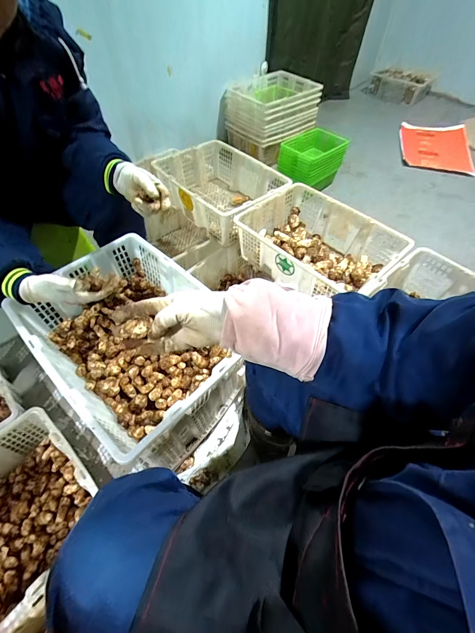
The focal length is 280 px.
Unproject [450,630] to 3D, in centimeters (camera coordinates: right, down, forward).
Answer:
(8.8, 13.1, 11.8)

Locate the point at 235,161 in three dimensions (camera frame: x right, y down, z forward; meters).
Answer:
(-0.009, -0.714, 1.301)

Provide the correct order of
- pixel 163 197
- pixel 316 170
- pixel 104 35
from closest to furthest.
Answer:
pixel 163 197, pixel 104 35, pixel 316 170

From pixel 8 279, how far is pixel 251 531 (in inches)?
24.43

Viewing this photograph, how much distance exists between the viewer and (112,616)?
0.263 meters

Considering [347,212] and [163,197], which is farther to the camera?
[347,212]

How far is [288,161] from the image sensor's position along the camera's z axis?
155.8 cm

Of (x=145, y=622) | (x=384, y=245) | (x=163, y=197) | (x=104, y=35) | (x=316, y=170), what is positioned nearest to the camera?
(x=145, y=622)

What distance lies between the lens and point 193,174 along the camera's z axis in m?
1.327

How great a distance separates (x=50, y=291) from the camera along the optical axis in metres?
0.559

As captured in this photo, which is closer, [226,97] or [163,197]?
[163,197]

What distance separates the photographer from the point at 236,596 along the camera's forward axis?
29.4 cm

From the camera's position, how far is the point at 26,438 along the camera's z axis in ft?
2.491

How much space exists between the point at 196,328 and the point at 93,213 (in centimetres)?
59.0

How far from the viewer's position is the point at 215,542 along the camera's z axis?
12.56 inches

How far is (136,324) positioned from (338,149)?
166.5cm

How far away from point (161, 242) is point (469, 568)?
145.6 cm

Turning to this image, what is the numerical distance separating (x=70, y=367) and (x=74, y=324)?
139 millimetres

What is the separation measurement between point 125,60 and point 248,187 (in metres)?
0.749

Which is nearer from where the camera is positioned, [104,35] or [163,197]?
[163,197]

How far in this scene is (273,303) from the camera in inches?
13.62

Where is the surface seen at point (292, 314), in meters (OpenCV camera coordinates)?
(0.067, -0.002, 0.344)

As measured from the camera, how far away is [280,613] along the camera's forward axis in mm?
268
